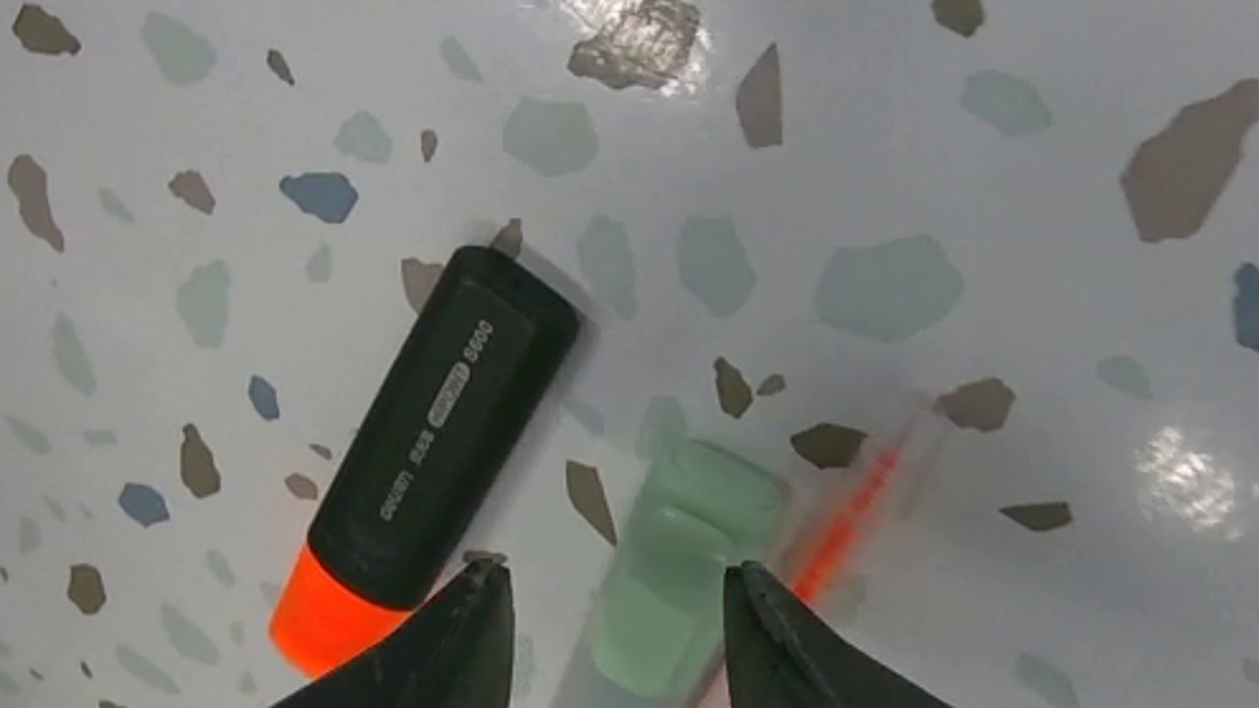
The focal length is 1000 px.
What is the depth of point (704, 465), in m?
0.16
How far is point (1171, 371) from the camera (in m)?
0.14
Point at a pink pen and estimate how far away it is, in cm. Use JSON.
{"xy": [808, 569], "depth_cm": 16.8}
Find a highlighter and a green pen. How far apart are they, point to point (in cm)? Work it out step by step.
Highlighter: pixel (427, 458), depth ≈ 17.6 cm
Green pen: pixel (643, 645), depth ≈ 17.3 cm
Offset across the image ≈ 5.0 cm
Depth offset = 17.6 - 17.3 = 0.3 cm
Straight-line distance = √(offset across the image² + depth offset²) = √(5.0² + 0.3²) = 5.0 cm
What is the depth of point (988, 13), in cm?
12.4
